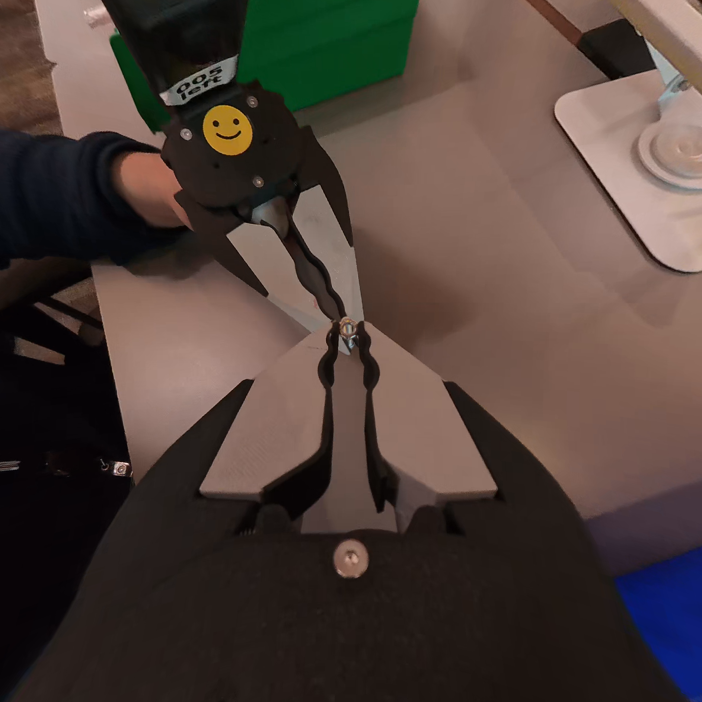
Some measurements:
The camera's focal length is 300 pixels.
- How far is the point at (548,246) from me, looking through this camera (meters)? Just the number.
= 0.274
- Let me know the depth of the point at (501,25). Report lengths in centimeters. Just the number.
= 36.5
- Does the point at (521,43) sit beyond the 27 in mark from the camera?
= no
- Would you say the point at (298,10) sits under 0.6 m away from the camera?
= yes
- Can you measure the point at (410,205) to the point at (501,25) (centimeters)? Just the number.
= 28.7
